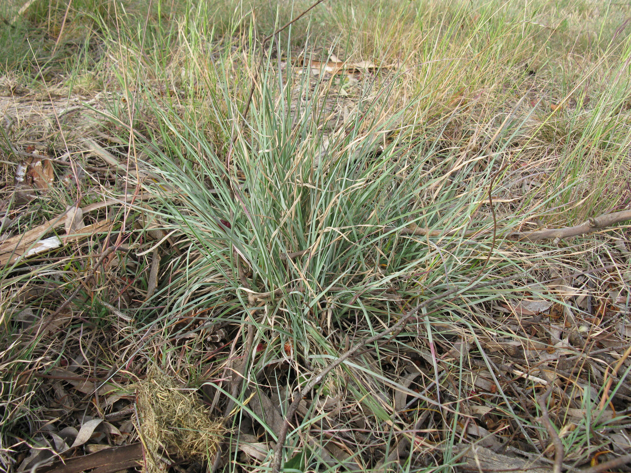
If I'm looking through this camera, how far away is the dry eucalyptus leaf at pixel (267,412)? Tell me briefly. 0.60 m.
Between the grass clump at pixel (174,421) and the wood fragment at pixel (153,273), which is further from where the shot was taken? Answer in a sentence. I'd go with the wood fragment.
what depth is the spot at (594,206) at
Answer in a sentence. That's 0.78 m.
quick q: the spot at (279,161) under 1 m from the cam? yes
